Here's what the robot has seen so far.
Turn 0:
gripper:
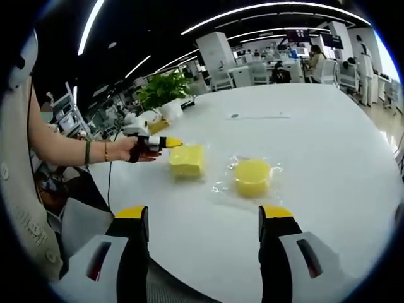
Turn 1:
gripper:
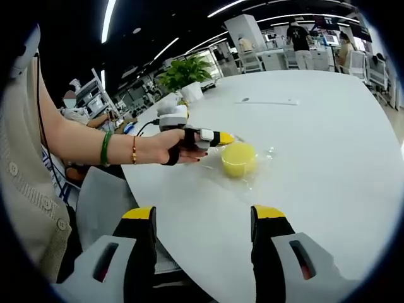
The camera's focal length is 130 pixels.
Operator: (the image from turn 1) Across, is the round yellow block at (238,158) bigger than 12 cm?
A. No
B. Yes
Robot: A
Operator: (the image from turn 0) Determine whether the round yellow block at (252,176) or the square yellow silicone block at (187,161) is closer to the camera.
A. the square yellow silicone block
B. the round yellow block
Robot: B
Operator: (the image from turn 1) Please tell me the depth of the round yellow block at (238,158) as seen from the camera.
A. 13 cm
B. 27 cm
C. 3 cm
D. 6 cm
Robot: B
